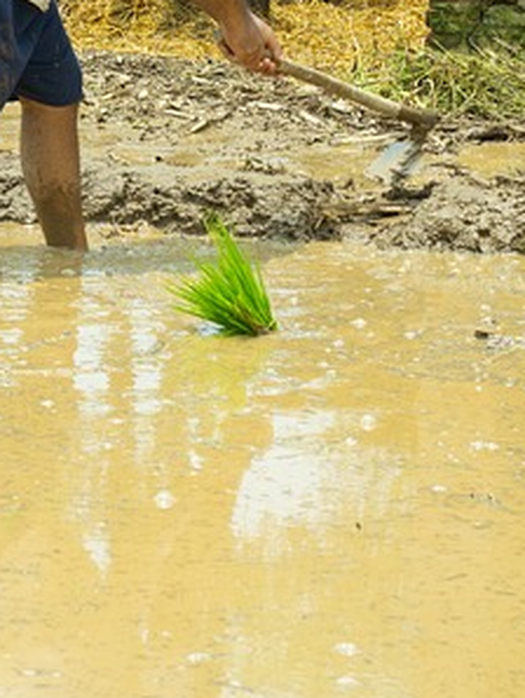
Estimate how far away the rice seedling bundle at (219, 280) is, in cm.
507.8
